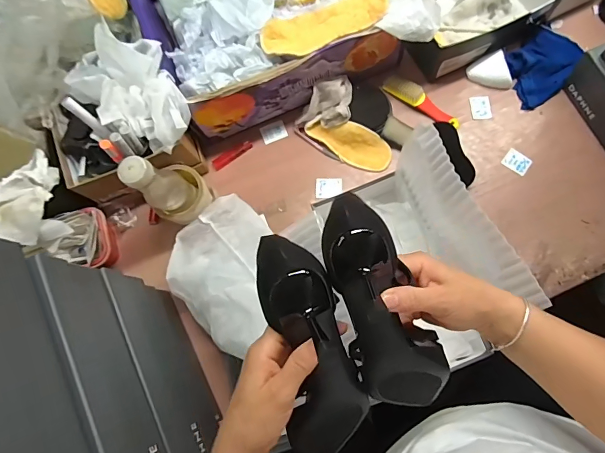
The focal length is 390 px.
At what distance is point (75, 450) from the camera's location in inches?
13.35

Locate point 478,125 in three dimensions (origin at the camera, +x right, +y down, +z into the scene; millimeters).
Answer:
(324, -186, 672)

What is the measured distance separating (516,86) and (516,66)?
1.39 inches

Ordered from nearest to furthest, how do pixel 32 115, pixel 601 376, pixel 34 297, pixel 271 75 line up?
pixel 601 376, pixel 34 297, pixel 271 75, pixel 32 115

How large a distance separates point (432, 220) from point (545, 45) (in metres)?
0.438

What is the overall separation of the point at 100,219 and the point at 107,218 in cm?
2.9

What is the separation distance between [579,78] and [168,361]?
2.590 ft

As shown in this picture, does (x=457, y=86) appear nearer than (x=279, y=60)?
No

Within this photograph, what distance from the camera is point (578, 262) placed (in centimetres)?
58.6

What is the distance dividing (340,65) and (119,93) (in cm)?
34.2

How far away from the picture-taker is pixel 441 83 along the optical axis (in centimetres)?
69.9

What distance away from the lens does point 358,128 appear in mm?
663

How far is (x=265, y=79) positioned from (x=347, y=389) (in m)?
0.449

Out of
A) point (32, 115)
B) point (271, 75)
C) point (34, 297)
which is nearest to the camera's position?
point (34, 297)

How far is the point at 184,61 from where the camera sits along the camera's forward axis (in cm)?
63.4

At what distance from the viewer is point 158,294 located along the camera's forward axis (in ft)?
2.044

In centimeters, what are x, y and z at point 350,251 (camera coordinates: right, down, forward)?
(4.1, 2.0, 31.9)

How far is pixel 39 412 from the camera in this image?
12.84 inches

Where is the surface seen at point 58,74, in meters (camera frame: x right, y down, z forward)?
(-0.364, -0.232, 0.625)

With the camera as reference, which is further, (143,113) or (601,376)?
(143,113)

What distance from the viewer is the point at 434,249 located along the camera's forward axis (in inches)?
22.63

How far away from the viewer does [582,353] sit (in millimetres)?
318

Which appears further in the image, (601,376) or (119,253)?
(119,253)
